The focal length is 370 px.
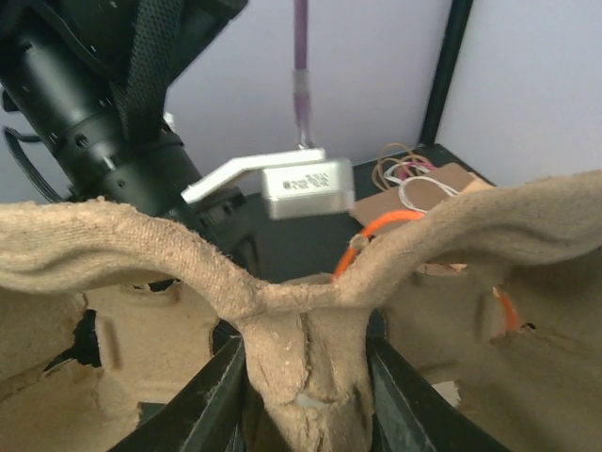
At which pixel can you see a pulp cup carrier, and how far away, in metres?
(122, 246), 0.066 metres

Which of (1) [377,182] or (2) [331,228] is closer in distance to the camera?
(2) [331,228]

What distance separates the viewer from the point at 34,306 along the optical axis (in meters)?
0.104

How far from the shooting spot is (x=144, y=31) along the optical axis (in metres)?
0.135

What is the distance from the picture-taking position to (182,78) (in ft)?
1.929

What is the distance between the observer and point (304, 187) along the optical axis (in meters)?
0.165

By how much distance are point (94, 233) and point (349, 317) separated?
5.1 cm

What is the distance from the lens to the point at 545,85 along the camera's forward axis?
59.6cm

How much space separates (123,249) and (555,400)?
0.126m

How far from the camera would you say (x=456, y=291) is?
0.357 feet

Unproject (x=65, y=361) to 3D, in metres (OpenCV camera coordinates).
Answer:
(-0.076, 0.044, 0.120)

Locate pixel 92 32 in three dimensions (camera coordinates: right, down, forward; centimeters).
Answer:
(-8.0, -7.6, 14.2)

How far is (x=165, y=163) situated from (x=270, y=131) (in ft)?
1.845

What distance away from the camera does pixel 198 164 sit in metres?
0.700

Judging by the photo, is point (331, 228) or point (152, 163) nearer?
point (152, 163)

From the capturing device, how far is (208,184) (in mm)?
168

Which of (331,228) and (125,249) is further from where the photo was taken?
(331,228)
